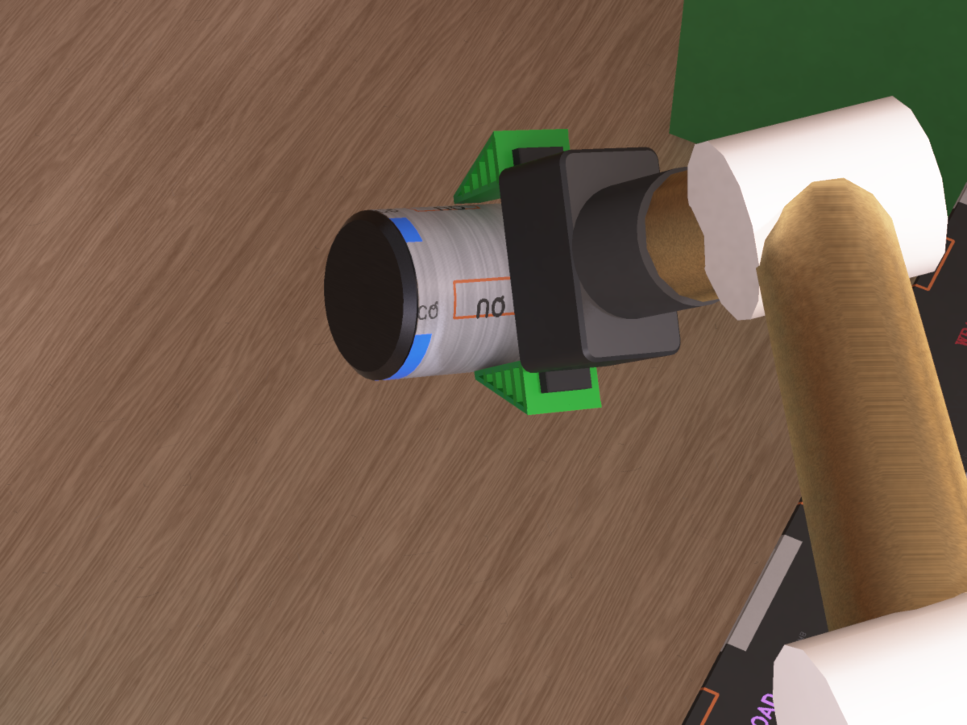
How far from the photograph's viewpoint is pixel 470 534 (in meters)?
2.555

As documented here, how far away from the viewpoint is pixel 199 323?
2.709 m

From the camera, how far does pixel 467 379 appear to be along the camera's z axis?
267.3 cm

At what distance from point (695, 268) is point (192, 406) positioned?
5.520ft

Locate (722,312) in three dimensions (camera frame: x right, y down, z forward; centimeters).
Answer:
(24.7, -5.2, 273.4)

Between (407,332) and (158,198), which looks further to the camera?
(158,198)

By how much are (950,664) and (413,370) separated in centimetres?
45.0

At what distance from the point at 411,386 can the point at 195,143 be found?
0.406 m

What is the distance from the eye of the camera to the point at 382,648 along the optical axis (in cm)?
247.3

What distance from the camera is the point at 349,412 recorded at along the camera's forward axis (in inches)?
104.05

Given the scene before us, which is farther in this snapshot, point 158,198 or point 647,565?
point 158,198

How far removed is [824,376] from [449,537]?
171.2 cm

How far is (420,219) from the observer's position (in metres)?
1.136

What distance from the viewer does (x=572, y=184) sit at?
106.7 centimetres

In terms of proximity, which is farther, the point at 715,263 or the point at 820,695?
the point at 715,263

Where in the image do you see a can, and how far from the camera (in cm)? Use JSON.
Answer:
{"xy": [421, 292], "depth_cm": 111.6}

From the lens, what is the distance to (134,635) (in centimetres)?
247.5

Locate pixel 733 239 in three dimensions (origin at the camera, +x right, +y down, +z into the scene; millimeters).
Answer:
(91, -45, 960)
